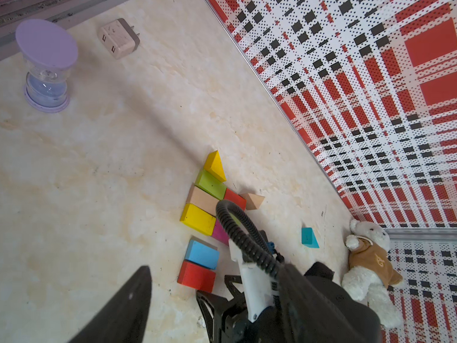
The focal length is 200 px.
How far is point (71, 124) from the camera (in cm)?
26.3
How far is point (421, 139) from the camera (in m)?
0.57
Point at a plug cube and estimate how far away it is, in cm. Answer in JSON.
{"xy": [120, 38], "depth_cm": 30.5}
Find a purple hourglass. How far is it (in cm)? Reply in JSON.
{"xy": [45, 66], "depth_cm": 17.7}
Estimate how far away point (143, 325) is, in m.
0.09
